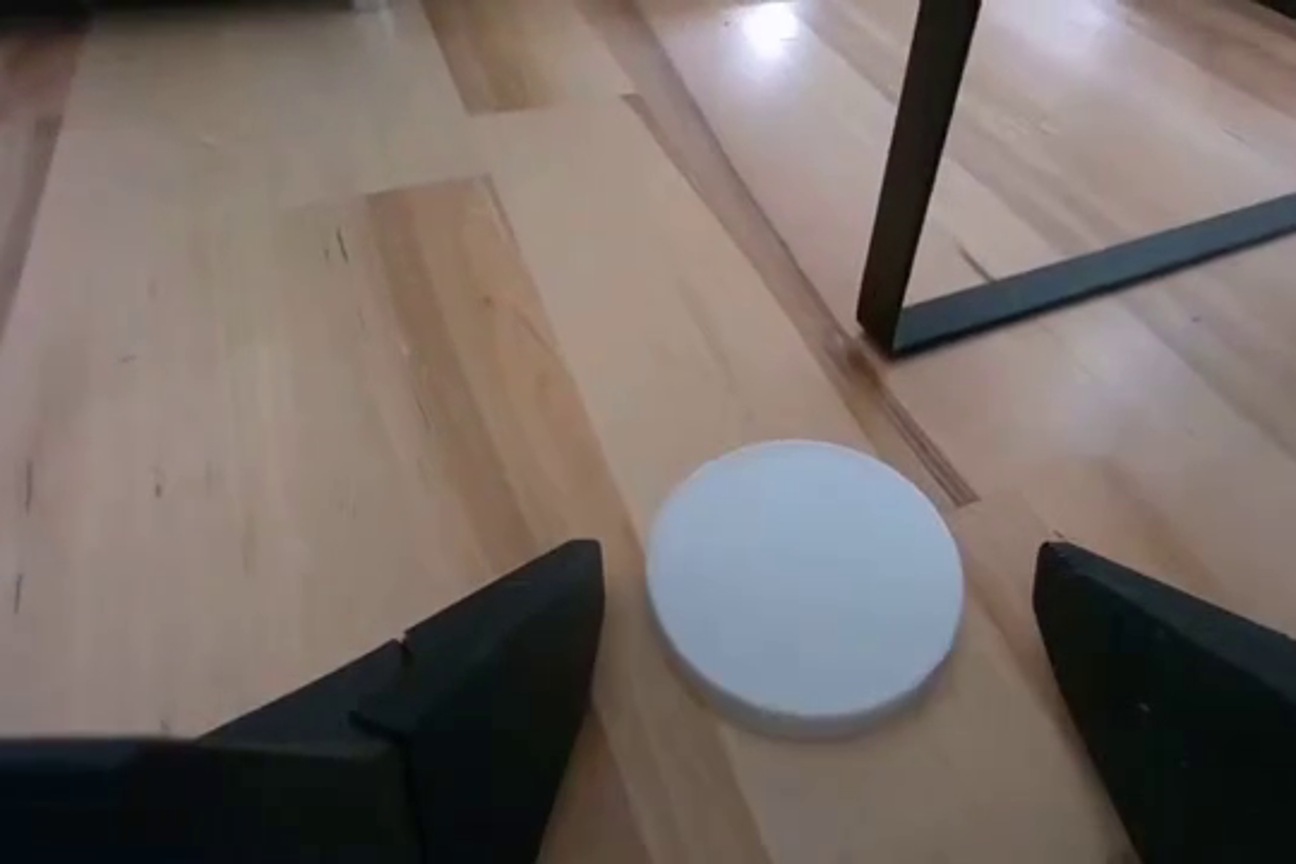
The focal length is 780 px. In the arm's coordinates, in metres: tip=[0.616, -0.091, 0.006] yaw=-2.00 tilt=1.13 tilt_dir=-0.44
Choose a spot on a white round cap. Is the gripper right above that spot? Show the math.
White round cap: pixel (805, 579)
Going straight down, the gripper lands at: (828, 584)
Error right in the picture ≈ -0.003 m
Error up in the picture ≈ 0.001 m
Picture right, in the arm's axes = (cos(yaw), sin(yaw)) = (cos(-2.00), sin(-2.00)) = (-0.416, -0.909)
Picture up, in the arm's axes = (-sin(yaw), cos(yaw)) = (0.909, -0.416)
Move = error right × picture right + error up × picture up = -0.003 × (-0.416, -0.909) + 0.001 × (0.909, -0.416) = (0.002, 0.002) m
Goal = tip + move = (0.616, -0.091) + (0.002, 0.002) = (0.618, -0.089) m
Distance to move = √(0.002² + 0.002²) = 0.003 m
Lined up (within 0.02 m)? 0.003 < 0.02, so yes
